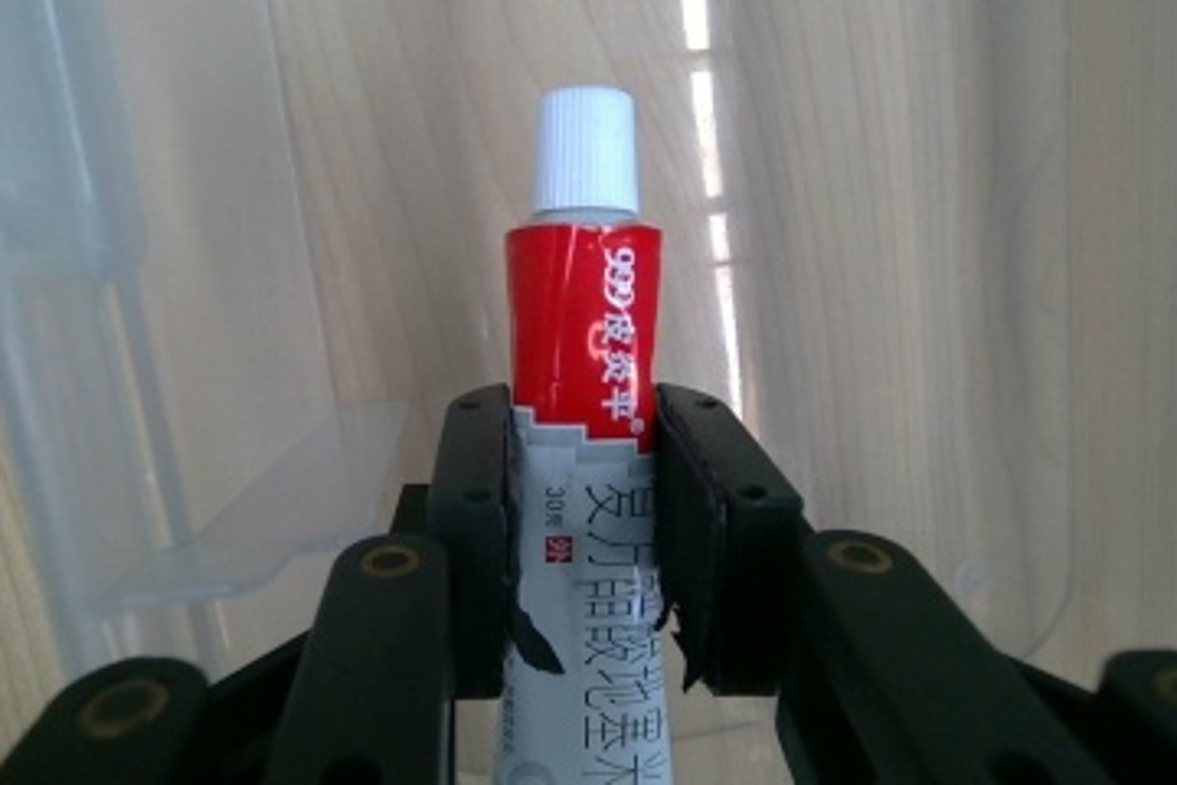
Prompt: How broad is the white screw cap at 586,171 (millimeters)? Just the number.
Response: 12

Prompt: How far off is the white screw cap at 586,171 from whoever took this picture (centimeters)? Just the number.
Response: 8.4

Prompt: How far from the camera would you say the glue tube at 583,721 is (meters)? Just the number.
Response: 0.087

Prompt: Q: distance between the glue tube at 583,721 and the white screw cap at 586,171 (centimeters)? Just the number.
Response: 6.7

